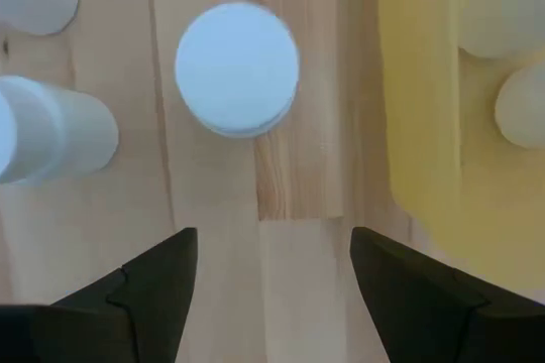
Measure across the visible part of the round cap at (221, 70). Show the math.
Physical size ≈ 3.5 cm
Edges: (176, 70), (298, 70)
Apparent size = 298 − 176 = 122 px
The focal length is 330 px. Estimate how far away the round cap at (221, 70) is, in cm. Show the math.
Distance from the camera = focal length × physical size ÷ apparent size = 330 × 3.5 ÷ 122 = 9.5 cm
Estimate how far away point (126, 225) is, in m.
0.173
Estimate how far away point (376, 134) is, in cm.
16.3
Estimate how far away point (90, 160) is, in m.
0.144
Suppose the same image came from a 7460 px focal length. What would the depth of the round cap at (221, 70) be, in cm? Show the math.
Distance from the camera = focal length × physical size ÷ apparent size = 7460 × 3.5 ÷ 122 = 214.0 cm
